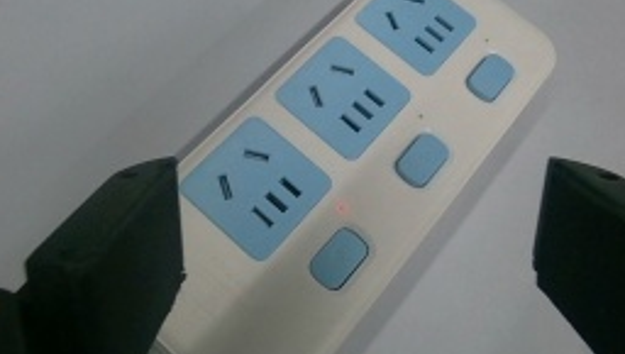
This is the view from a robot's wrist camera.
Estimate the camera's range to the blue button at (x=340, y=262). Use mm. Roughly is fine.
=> 157 millimeters.
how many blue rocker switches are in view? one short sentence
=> There are three blue rocker switches in view.
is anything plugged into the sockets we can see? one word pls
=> No
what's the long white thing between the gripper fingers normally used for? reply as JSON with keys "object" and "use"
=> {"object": "power strip", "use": "supplying power to several plugged-in electrical devices"}
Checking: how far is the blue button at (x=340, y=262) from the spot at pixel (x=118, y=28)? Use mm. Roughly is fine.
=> 127 millimeters.
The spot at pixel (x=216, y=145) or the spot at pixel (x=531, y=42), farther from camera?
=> The spot at pixel (x=531, y=42).
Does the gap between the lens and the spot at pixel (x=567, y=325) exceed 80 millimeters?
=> Yes.
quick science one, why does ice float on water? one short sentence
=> Ice floats because it is less dense than liquid water.
